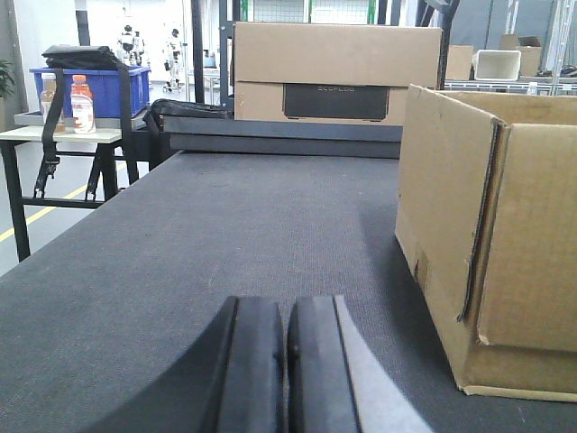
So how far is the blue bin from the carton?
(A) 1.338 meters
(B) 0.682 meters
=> (A) 1.338 meters
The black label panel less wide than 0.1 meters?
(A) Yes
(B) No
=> (A) Yes
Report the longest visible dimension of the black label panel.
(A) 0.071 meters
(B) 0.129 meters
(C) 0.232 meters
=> (C) 0.232 meters
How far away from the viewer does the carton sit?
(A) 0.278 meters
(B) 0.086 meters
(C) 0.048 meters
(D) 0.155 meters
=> (A) 0.278 meters
